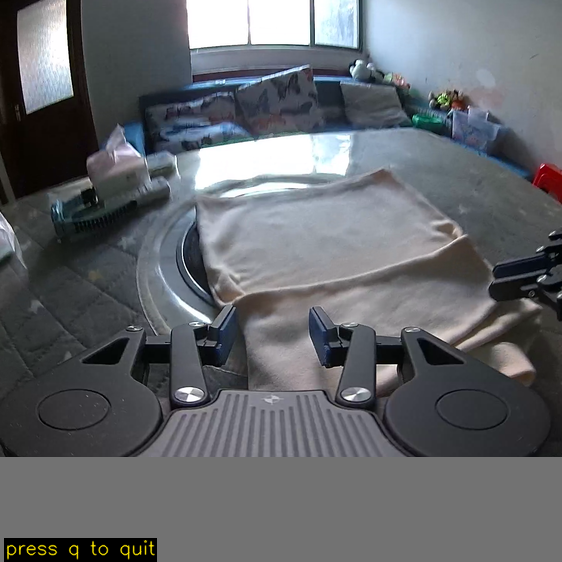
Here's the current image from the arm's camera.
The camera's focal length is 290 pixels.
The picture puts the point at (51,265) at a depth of 257 mm.
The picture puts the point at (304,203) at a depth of 365 mm.
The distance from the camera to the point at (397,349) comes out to 89 mm.
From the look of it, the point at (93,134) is 1722 mm from the camera.
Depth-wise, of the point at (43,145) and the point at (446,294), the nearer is the point at (446,294).
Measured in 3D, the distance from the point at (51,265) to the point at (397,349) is 355 mm.
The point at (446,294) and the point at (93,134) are 2289 mm apart.
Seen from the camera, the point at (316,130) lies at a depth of 2040 mm.
